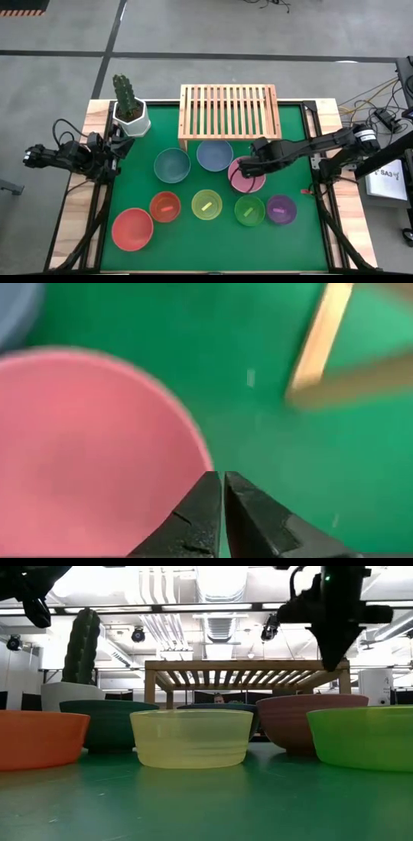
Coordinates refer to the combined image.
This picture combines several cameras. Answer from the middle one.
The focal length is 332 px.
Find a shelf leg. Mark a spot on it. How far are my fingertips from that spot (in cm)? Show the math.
Where the fingertips would meet: pixel (228, 491), depth ≈ 10.9 cm
Shelf leg: pixel (324, 324), depth ≈ 25.3 cm
Forward = object depth - fingertip depth = 25.3 - 10.9 = 14.4 cm
Right of the fingertips ≈ 8.7 cm
Down from the fingertips ≈ -10.4 cm
Distance = √(forward² + right² + down²) = √(14.4² + 8.7² + (-10.4)²) = 19.8 cm
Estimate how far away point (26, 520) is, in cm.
22.3
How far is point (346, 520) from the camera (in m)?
0.26
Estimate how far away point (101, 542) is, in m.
0.23
